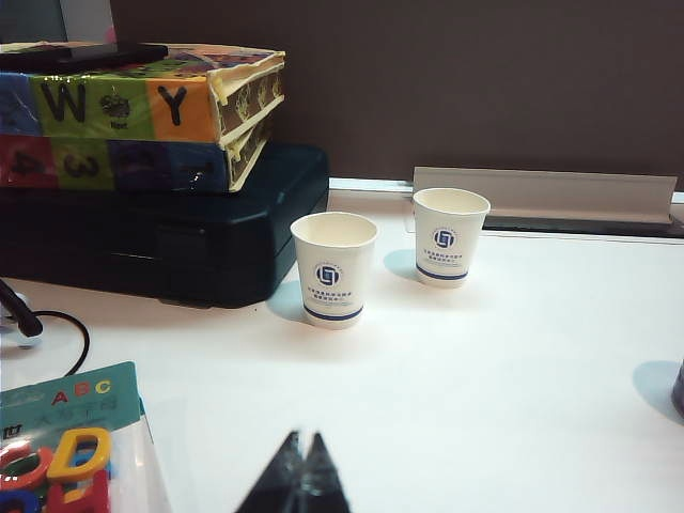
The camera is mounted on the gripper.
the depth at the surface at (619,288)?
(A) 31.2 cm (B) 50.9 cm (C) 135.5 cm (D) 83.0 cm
(B) 50.9 cm
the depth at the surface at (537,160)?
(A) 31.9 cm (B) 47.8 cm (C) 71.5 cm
(C) 71.5 cm
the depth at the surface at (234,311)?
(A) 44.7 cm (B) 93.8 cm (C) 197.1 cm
(A) 44.7 cm
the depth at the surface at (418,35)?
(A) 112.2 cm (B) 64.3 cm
(B) 64.3 cm
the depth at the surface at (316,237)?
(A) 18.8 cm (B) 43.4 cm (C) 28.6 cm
(B) 43.4 cm
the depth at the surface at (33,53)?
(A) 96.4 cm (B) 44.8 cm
(B) 44.8 cm
